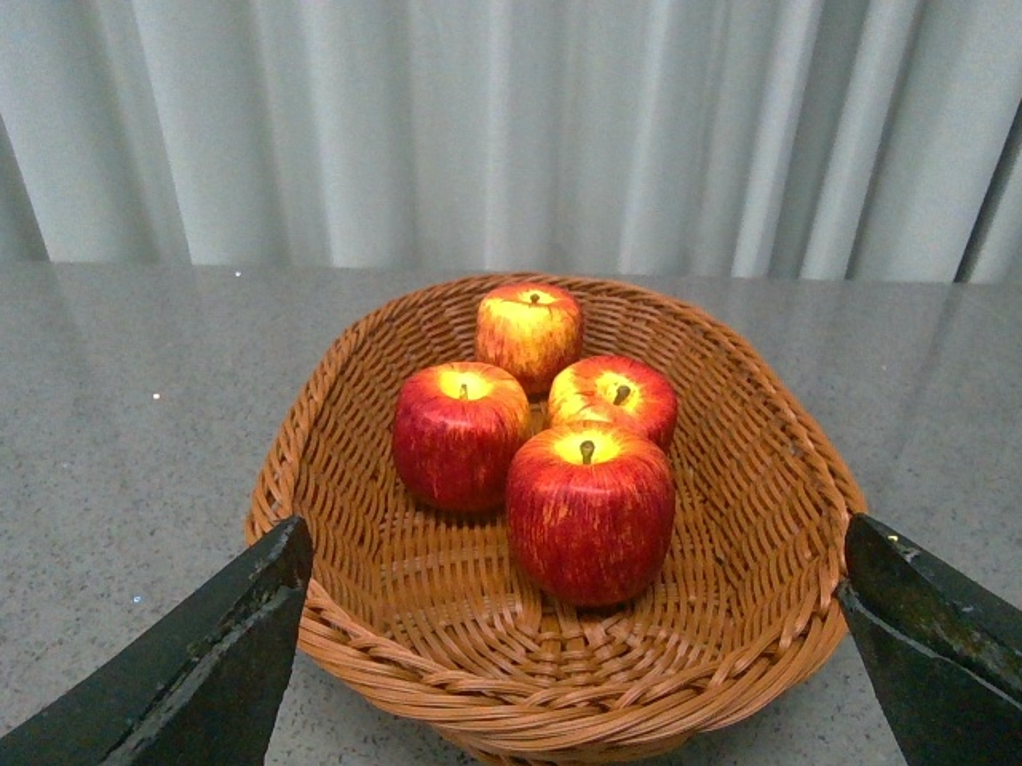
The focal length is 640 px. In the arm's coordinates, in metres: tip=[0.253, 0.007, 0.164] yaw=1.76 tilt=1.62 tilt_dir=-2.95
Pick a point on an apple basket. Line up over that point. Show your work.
Apple basket: pixel (423, 618)
Where the gripper would land: below the picture
Error right in the picture ≈ -0.041 m
Error up in the picture ≈ 0.108 m
Picture right, in the arm's axes = (cos(yaw), sin(yaw)) = (cos(1.76), sin(1.76)) = (-0.188, 0.982)
Picture up, in the arm's axes = (-sin(yaw), cos(yaw)) = (-0.982, -0.188)
Move = error right × picture right + error up × picture up = -0.041 × (-0.188, 0.982) + 0.108 × (-0.982, -0.188) = (-0.098, -0.061) m
New position = tip + move = (0.253, 0.007) + (-0.098, -0.061) = (0.155, -0.054) m
Distance to move = √((-0.098)² + (-0.061)²) = 0.115 m
Lined up before the move (within 0.02 m)? 0.115 ≥ 0.02, so no
